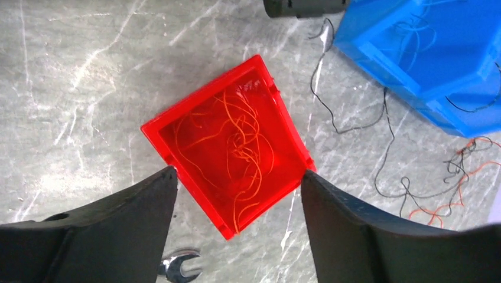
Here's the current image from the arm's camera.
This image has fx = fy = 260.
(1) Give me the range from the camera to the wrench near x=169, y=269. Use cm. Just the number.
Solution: 32.1
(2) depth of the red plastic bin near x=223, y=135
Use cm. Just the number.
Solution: 31.1
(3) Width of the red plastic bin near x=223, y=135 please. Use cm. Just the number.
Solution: 11.8
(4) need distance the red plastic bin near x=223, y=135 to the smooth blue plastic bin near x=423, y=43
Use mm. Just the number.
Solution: 320
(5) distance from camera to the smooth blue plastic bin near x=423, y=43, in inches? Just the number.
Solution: 14.4
